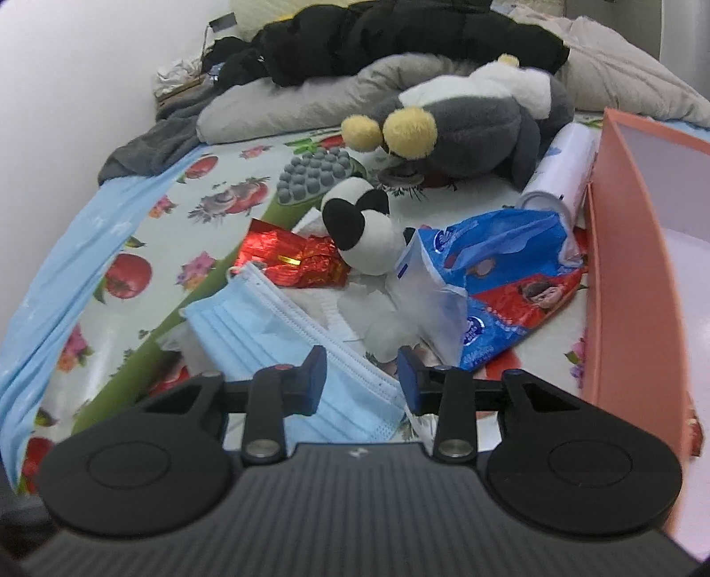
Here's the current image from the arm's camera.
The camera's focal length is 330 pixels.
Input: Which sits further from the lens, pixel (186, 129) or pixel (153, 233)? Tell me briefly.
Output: Pixel (186, 129), by depth.
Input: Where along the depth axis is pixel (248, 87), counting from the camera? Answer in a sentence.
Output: It's 0.630 m away.
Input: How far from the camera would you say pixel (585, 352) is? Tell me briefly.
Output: 0.194 m.
